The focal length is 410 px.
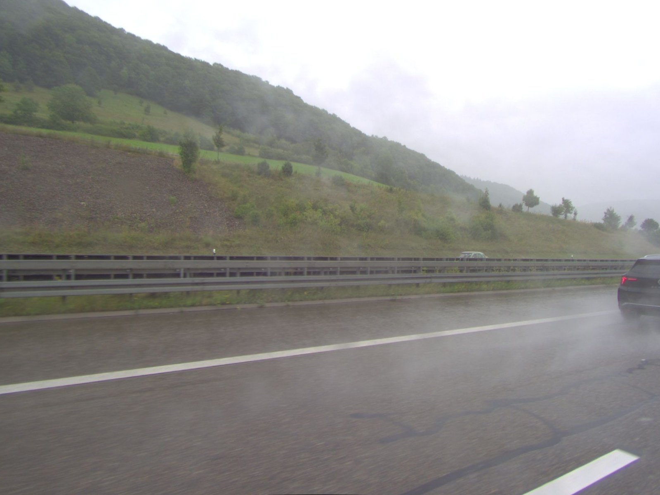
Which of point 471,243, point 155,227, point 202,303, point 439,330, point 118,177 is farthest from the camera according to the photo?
point 471,243

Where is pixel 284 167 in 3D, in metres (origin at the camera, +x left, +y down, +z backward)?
(6.26, -10.41, -55.01)

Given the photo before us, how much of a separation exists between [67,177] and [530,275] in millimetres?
37871

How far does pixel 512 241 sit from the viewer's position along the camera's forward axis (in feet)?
191

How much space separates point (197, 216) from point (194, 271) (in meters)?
26.4

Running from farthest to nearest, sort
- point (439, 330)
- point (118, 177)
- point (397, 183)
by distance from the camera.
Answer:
point (397, 183) > point (118, 177) > point (439, 330)

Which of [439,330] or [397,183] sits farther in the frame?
[397,183]

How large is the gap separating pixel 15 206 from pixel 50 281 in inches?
1098

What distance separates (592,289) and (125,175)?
41890 mm

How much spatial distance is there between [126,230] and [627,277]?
30.8 meters

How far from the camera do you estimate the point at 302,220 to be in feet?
138

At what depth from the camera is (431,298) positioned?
14.7m

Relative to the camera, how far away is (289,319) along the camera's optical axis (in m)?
11.4

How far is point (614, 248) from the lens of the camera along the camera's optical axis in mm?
8050

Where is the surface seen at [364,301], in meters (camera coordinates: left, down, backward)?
(-1.06, 1.64, -12.80)

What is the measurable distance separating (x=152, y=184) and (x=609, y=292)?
4006cm

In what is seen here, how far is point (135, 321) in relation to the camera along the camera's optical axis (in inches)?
367

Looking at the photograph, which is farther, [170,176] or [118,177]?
[170,176]

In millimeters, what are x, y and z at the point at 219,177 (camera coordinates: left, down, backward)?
(12848, -7760, -46720)

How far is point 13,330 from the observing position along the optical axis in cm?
802

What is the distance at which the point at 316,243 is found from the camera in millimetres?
38649

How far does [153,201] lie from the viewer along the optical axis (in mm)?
36940

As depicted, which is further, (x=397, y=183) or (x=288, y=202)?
(x=397, y=183)
